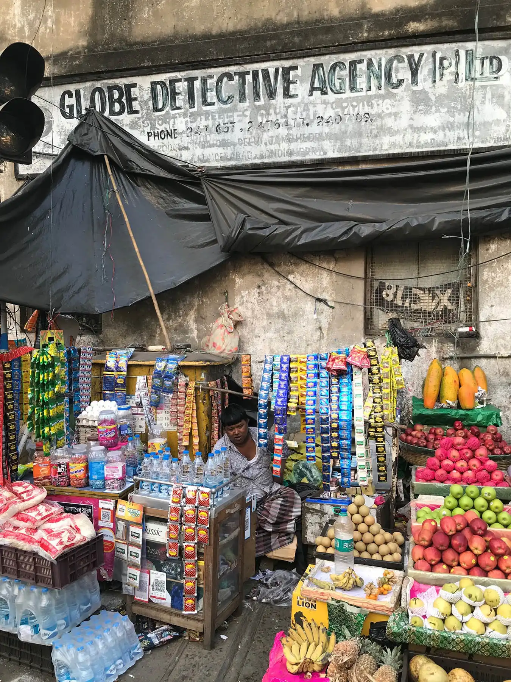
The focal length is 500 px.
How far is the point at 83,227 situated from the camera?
5789 millimetres

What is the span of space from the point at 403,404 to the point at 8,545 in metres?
3.99

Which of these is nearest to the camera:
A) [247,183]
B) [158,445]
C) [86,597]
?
[86,597]

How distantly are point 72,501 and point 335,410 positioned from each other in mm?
2271

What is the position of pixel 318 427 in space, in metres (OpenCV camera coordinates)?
(0.66, 0.92, 5.24)

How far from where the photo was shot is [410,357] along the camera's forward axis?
13.0 feet

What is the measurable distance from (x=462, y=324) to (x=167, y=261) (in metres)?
3.31

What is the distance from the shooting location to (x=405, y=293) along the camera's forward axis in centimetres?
556

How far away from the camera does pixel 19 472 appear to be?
497 cm

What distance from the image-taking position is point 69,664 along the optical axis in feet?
10.2

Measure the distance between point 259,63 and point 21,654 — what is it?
20.1 ft

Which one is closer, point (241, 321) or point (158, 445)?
point (158, 445)

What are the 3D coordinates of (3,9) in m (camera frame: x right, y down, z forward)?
(-3.52, -4.62, 6.93)

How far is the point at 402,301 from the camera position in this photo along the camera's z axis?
5570mm

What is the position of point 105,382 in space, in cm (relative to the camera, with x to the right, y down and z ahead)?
(-155, 43, 514)

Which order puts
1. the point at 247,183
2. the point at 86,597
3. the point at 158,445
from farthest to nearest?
the point at 247,183 → the point at 158,445 → the point at 86,597

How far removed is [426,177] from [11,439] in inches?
185

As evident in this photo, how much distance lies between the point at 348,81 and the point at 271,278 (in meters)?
2.34

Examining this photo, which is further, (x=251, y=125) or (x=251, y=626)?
(x=251, y=125)

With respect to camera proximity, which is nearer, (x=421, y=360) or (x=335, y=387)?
(x=335, y=387)

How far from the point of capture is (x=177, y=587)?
3.59 m

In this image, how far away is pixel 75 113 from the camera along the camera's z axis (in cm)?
652

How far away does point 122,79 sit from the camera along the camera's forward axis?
6285 millimetres
